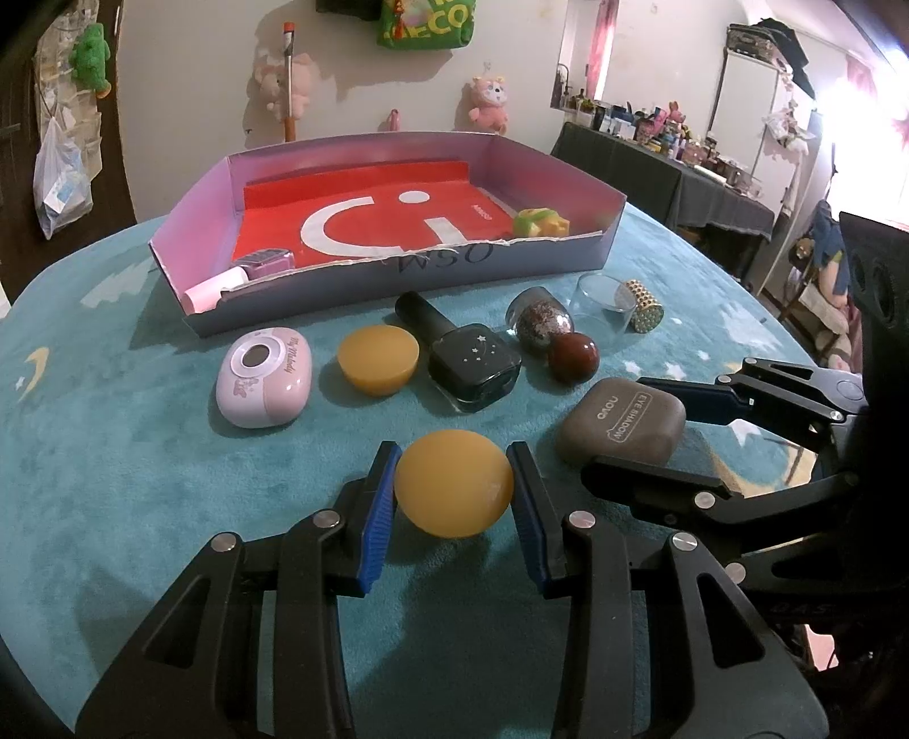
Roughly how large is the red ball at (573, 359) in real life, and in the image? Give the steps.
Real size: about 2.5 cm
Endpoints: (570, 333), (577, 383)
Size in the image = sqrt((577 - 570)^2 + (383 - 333)^2) = 50 px
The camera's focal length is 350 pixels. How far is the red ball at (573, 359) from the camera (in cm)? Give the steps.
Distance from the camera = focal length * real size / size in the image = 350 * 2.5 / 50 = 17.5 cm
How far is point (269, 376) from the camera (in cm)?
13.0
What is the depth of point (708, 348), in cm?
21.2
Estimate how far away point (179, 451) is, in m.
0.121
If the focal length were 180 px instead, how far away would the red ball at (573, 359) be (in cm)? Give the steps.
Distance from the camera = focal length * real size / size in the image = 180 * 2.5 / 50 = 9.0 cm
